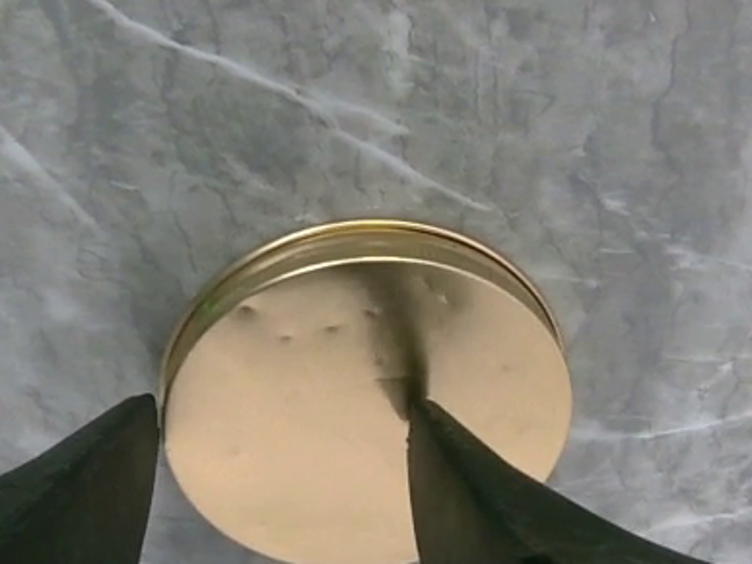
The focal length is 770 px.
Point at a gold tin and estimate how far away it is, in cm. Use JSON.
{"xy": [296, 356], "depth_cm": 14.3}
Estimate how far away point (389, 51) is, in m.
0.124
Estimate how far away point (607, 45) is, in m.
0.124
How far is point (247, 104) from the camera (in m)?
0.128
